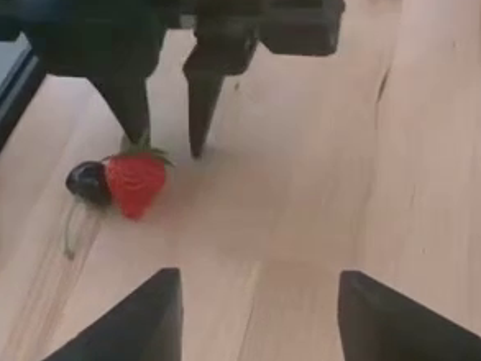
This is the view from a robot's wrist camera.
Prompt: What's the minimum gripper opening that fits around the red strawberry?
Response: 3.1 cm.

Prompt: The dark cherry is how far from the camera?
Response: 29.5 cm.

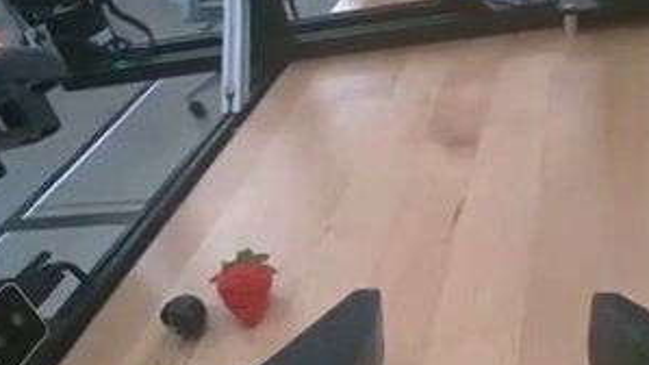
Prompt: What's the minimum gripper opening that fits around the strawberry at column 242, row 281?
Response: 3.4 cm.

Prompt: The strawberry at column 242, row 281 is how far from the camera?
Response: 41.1 cm.

